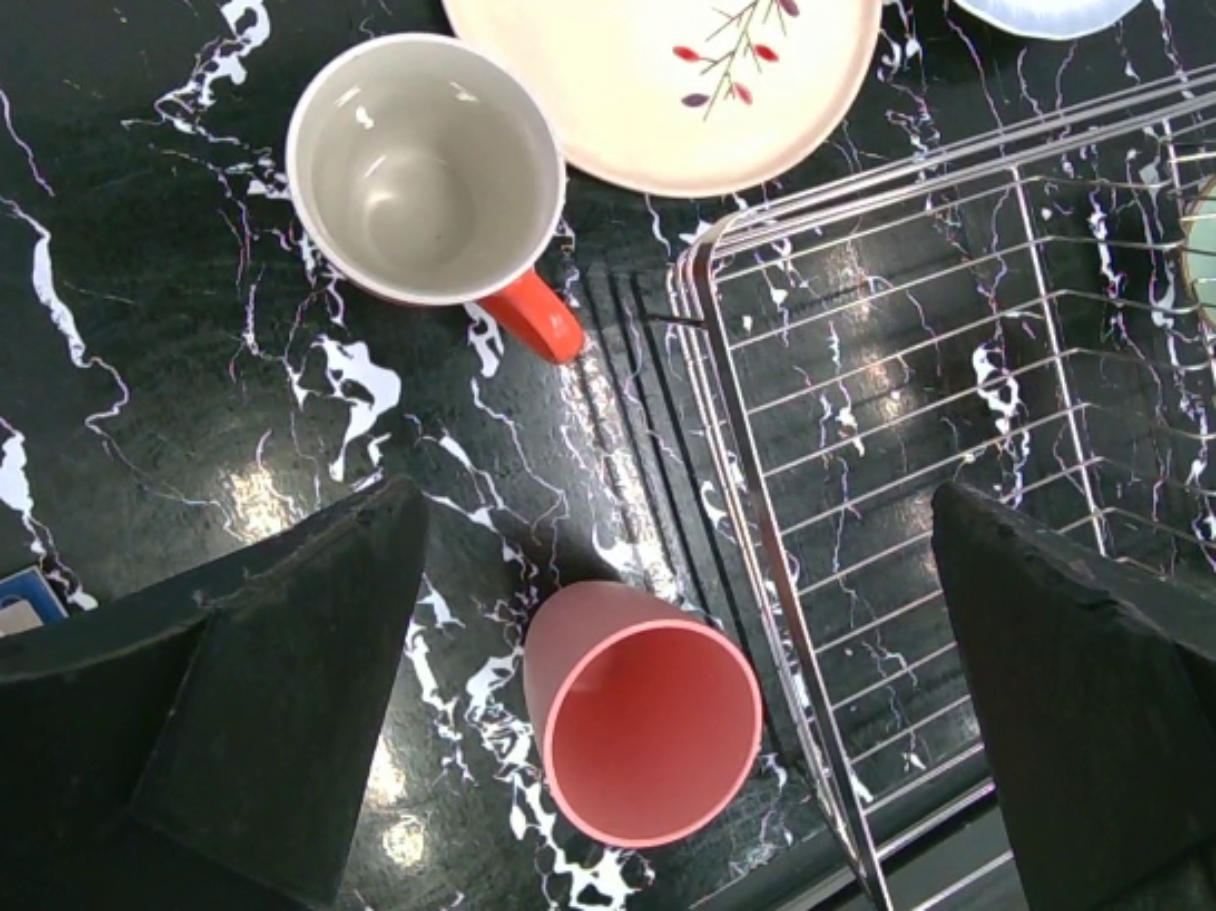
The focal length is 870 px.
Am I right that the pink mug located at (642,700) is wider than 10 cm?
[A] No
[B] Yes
[A] No
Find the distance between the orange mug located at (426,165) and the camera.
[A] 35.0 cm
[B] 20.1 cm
[A] 35.0 cm
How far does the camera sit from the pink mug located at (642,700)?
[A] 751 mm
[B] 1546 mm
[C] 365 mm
[C] 365 mm
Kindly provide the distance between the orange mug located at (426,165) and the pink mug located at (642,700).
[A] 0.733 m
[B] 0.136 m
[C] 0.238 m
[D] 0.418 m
[C] 0.238 m
